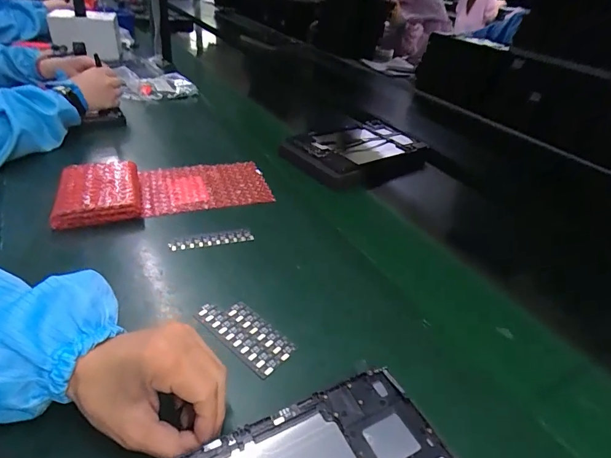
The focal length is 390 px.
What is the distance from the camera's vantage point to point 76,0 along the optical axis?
36.04 inches

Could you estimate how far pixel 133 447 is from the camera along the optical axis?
24.5 cm

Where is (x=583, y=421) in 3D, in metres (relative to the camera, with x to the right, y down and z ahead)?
(0.234, 0.162, 0.324)

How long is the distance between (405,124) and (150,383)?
2.951 ft

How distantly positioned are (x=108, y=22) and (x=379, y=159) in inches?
32.54

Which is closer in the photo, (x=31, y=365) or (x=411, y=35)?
(x=31, y=365)

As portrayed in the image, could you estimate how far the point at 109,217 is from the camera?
0.467 m

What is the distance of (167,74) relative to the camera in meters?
0.942

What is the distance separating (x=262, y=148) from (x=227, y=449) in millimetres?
575

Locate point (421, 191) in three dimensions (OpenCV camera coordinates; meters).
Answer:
(0.229, -0.075, 0.761)

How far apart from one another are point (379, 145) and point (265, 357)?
19.94 inches

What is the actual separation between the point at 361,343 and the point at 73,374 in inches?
11.30

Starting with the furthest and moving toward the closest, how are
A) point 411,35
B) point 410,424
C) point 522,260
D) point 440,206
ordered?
point 411,35 → point 522,260 → point 440,206 → point 410,424

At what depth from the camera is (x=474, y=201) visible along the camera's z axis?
82.7cm

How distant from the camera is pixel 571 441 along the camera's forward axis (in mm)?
304

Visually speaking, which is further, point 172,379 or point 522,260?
point 522,260

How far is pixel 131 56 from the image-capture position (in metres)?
1.123

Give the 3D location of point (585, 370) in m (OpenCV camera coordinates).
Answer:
(0.273, 0.138, 0.376)

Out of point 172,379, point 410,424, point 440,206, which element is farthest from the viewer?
point 440,206

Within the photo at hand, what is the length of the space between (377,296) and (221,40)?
1616 millimetres

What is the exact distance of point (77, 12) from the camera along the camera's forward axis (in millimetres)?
984

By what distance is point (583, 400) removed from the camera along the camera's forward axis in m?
0.344

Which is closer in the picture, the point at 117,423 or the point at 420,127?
the point at 117,423
